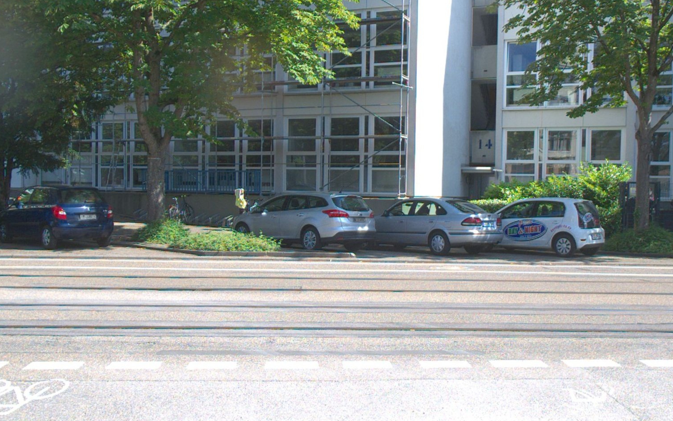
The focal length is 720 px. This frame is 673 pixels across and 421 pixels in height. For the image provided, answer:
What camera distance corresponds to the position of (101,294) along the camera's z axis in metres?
10.4

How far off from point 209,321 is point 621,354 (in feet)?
14.8

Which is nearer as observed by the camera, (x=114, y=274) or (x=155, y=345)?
(x=155, y=345)

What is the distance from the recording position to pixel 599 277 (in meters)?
13.2

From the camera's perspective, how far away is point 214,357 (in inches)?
269

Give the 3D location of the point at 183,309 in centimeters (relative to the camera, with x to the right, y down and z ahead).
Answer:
(-194, 120, 920)

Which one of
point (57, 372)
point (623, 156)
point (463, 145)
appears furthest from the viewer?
point (463, 145)

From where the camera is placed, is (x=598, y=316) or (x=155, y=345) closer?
(x=155, y=345)

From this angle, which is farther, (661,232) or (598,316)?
(661,232)

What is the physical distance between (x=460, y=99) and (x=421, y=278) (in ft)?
66.7

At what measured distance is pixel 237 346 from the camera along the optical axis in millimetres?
7270

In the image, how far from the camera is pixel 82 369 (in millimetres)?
6394

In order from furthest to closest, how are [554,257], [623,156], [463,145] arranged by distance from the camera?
[463,145] → [623,156] → [554,257]

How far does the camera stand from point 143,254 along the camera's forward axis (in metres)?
16.7

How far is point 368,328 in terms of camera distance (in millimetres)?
8166

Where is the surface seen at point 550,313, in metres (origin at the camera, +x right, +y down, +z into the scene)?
(2.76, 1.27, 9.19)

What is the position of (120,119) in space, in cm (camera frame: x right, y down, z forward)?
(-945, -377, 3176)

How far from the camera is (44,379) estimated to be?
6.07m

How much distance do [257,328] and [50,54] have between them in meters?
14.7

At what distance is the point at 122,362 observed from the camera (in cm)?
659

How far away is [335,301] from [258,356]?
3.08 m

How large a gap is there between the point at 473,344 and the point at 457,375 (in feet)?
3.92

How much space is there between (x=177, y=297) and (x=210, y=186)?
20.4 meters
